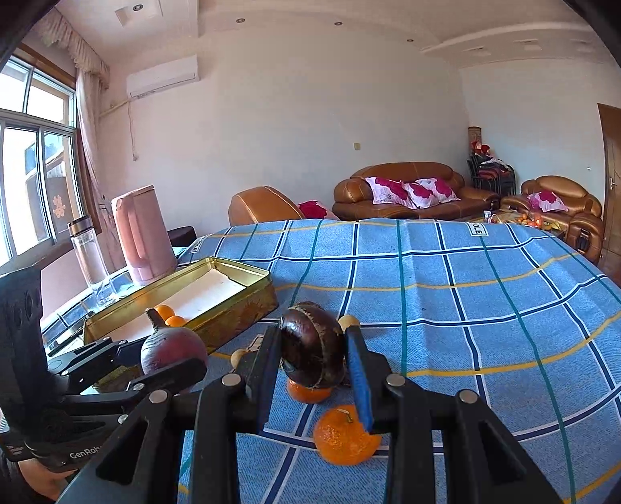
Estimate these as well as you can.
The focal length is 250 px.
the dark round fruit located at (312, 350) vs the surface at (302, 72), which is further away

surface at (302, 72)

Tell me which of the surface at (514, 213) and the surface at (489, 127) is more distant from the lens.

surface at (489, 127)

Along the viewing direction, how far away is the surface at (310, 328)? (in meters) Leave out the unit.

0.11

